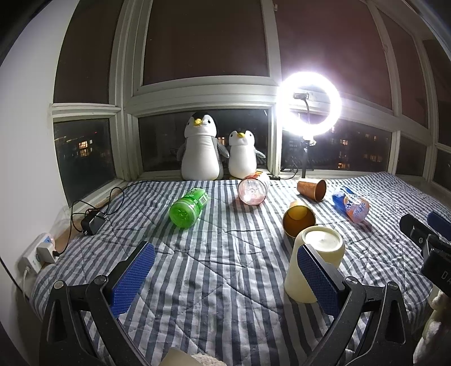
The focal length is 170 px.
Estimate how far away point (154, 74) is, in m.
0.638
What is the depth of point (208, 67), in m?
0.632
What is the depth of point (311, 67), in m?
0.612
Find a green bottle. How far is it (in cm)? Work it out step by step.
Pixel: (185, 210)
Edges: (180, 198), (198, 216)
Size in pixels = √((198 - 180)² + (216 - 198)²) = 25 px
True size ≈ 5.9 cm
Depth = focal length · true size / size in pixels = 170 · 5.9 / 25 = 40.1 cm
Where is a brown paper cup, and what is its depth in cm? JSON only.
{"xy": [312, 188], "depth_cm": 49.4}
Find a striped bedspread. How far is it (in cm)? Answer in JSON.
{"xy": [212, 295], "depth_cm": 22.4}
